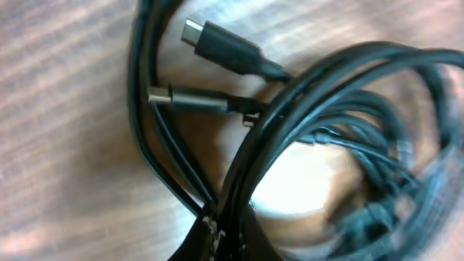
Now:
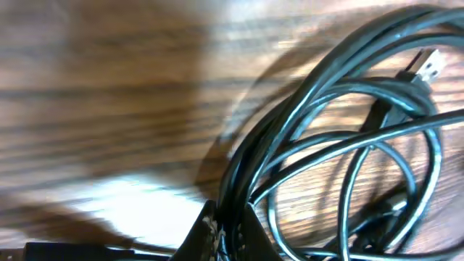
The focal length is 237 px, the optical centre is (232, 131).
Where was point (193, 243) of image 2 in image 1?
on the gripper
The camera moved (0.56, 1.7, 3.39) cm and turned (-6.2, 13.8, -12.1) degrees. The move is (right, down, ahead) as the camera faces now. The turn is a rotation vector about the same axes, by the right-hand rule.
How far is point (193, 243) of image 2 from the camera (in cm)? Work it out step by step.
In image 1: it moves with the camera, so can't triangulate
Estimated depth: about 6.1 cm
